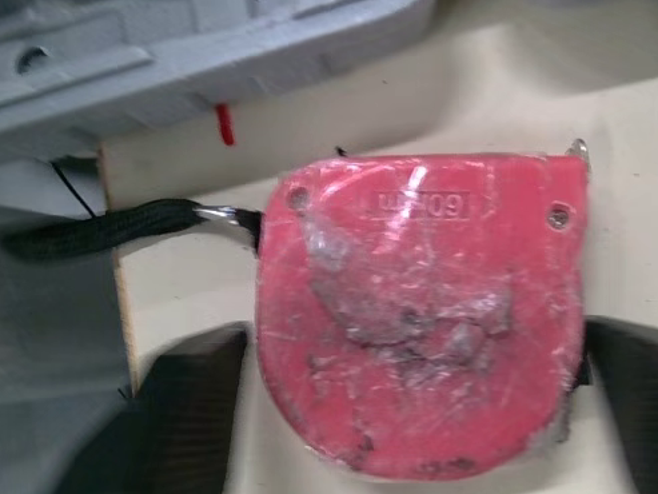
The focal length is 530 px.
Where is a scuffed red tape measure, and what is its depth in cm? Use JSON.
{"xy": [422, 321], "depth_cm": 8.8}
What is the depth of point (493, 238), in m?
0.088
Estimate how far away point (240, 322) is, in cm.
10.7
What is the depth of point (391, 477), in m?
0.086
